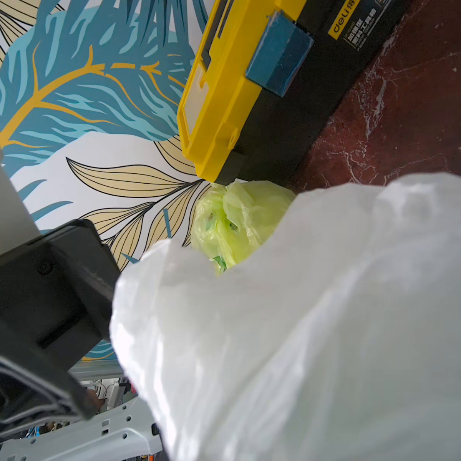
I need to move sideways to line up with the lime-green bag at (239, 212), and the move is 0.6 centimeters to the left.
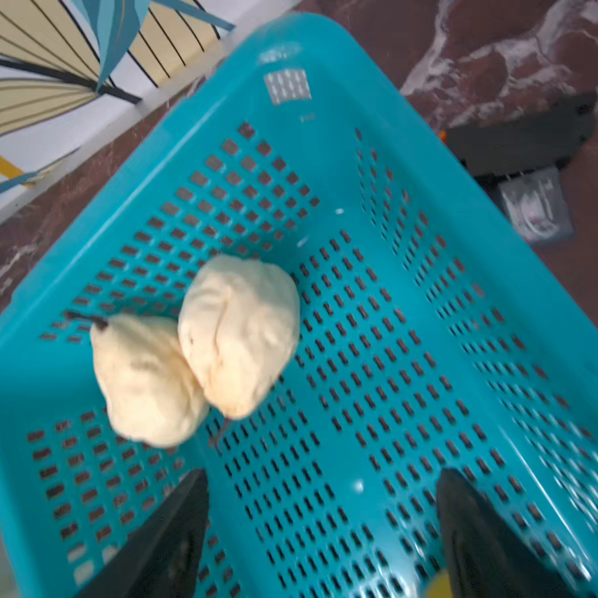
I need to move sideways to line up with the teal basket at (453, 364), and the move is 7.6 centimeters to the right.
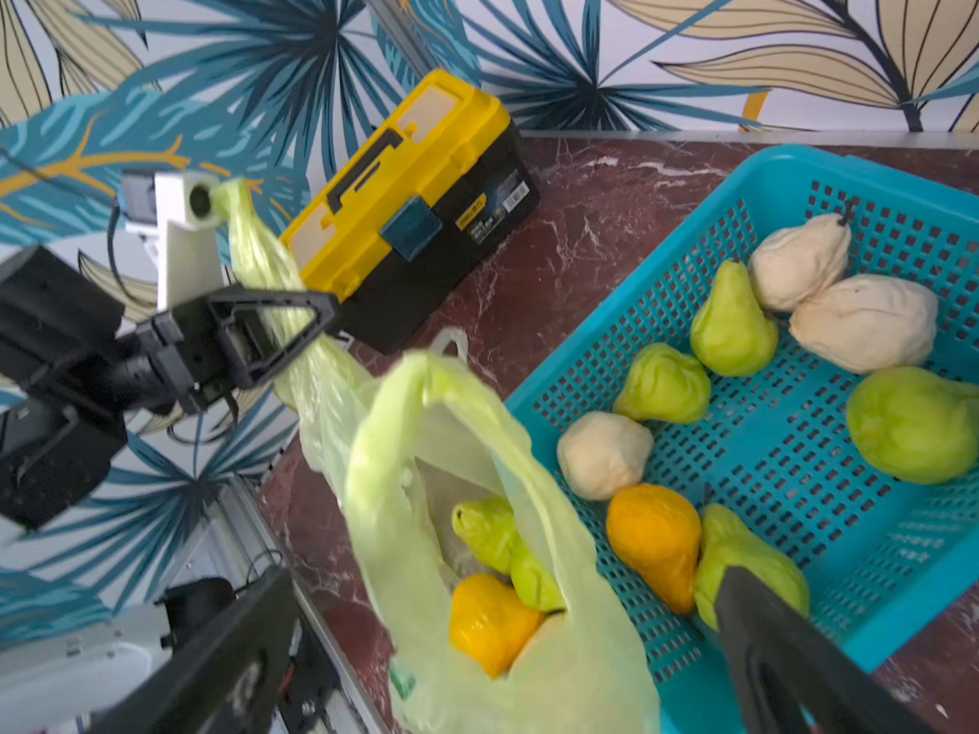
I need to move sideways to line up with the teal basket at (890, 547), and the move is 24.4 centimeters to the right.
